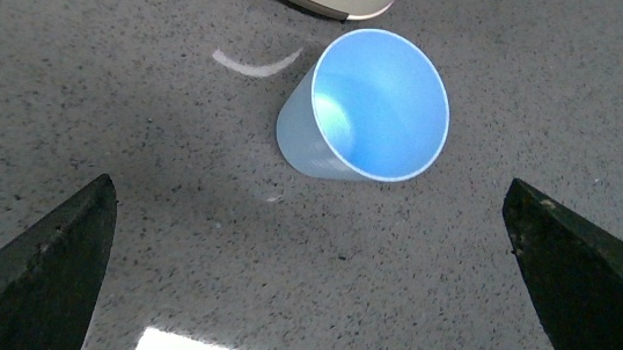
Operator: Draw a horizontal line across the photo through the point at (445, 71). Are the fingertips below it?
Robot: Yep.
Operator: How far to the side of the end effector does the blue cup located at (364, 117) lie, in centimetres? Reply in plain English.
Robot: Seen from the wrist camera, the blue cup located at (364, 117) is offset from the fingertips by 5.5 cm right.
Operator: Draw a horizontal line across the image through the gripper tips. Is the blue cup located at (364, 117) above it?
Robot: Yep.
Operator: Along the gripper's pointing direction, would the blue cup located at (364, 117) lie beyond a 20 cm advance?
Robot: nope
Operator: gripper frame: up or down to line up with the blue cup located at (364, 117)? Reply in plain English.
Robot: To aim directly at the blue cup located at (364, 117), the end effector must shift, in its own frame, down.
